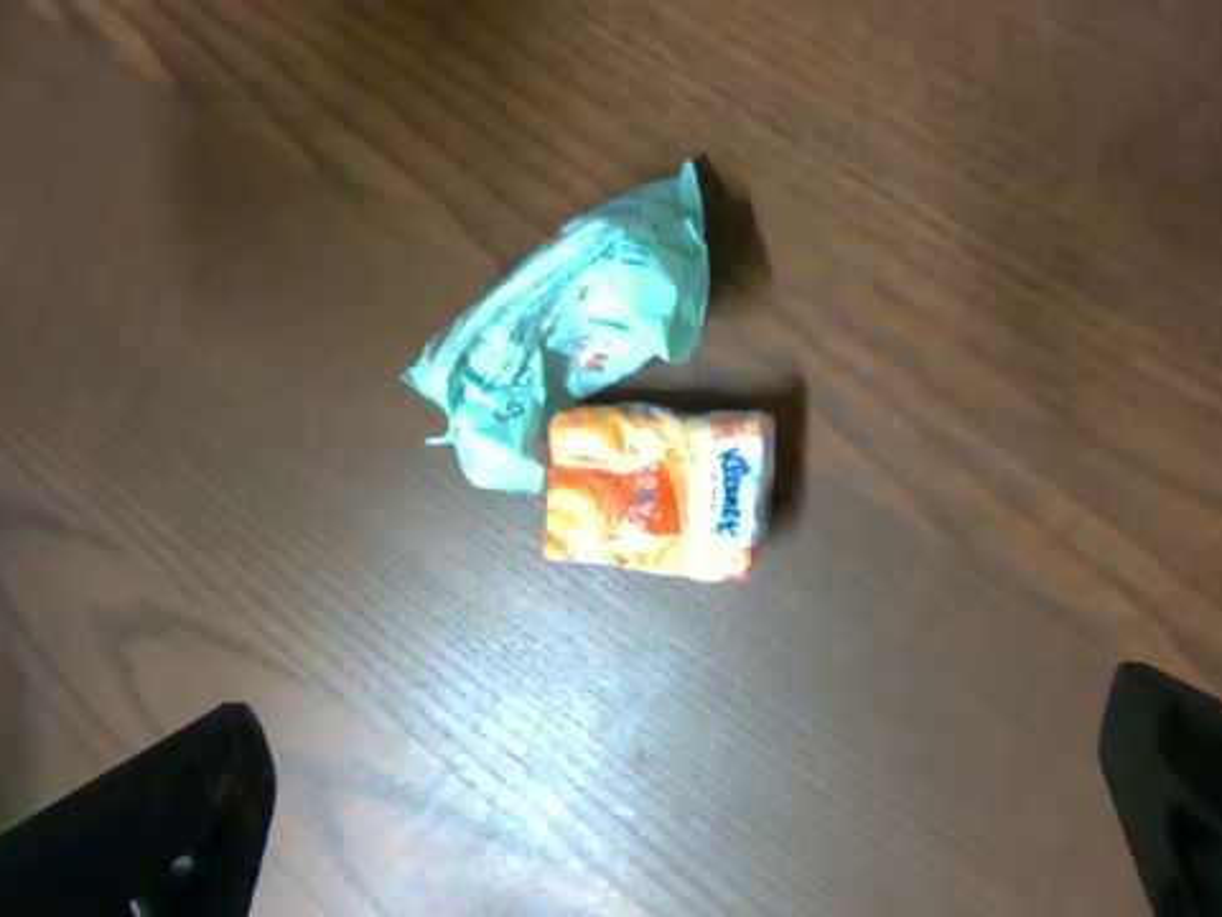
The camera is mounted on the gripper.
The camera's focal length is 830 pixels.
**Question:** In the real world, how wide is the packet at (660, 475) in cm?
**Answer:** 7.0 centimeters

